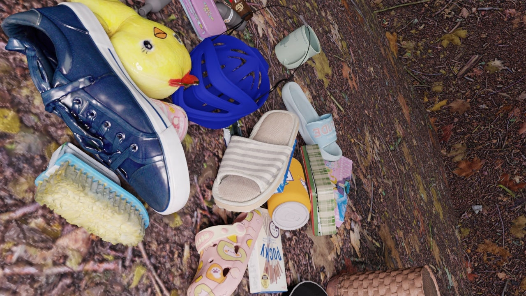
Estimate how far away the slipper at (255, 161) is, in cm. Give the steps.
Edges: (276, 110), (238, 212)
True size across the line of sight ≈ 19.5 cm
Size in the image = sqrt((276 - 238)^2 + (212 - 110)^2) = 109 px
Focal length ≈ 380 px
Distance = focal length * true size / size in the image = 380 * 19.5 / 109 = 68.0 cm
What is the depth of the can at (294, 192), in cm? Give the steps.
Edges: (302, 168), (272, 220)
True size across the line of sight ≈ 11.7 cm
Size in the image = sqrt((302 - 272)^2 + (220 - 168)^2) = 60 px
Distance = focal length * true size / size in the image = 380 * 11.7 / 60 = 74.1 cm
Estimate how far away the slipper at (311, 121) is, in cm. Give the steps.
Edges: (293, 81), (335, 160)
True size across the line of sight ≈ 23.4 cm
Size in the image = sqrt((335 - 293)^2 + (160 - 81)^2) = 89 px
Distance = focal length * true size / size in the image = 380 * 23.4 / 89 = 99.9 cm
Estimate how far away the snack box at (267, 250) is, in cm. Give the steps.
Edges: (263, 208), (269, 293)
True size across the line of sight ≈ 15.5 cm
Size in the image = sqrt((269 - 263)^2 + (293 - 208)^2) = 85 px
Distance = focal length * true size / size in the image = 380 * 15.5 / 85 = 69.3 cm
